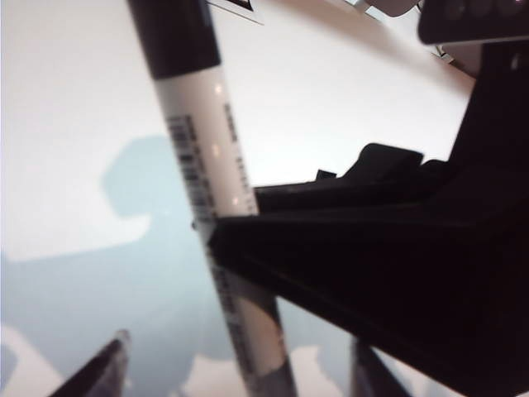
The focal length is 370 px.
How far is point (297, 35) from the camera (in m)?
0.468
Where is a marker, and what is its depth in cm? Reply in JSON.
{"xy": [175, 28], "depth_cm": 6.3}
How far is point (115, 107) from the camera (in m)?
0.238
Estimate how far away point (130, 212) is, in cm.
21.1
